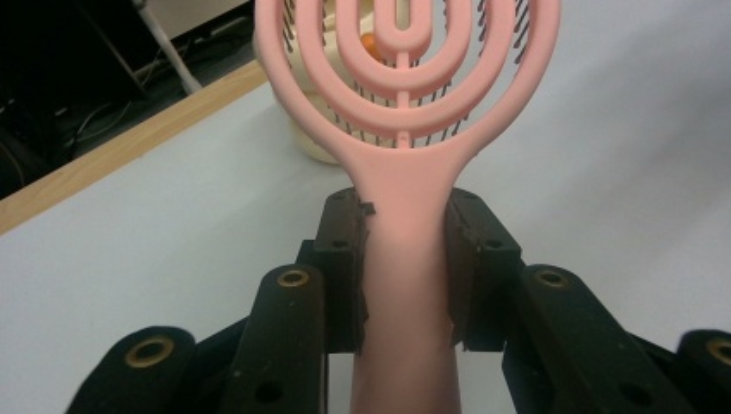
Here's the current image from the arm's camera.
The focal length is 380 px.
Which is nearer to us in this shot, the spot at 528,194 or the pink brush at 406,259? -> The pink brush at 406,259.
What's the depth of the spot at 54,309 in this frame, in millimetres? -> Roughly 255 mm.
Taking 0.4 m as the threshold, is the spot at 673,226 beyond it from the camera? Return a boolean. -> False
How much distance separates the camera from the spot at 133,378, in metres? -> Roughly 0.050 m.
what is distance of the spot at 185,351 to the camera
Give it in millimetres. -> Roughly 55 mm.
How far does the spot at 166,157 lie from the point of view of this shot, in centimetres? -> Roughly 33.7 cm.
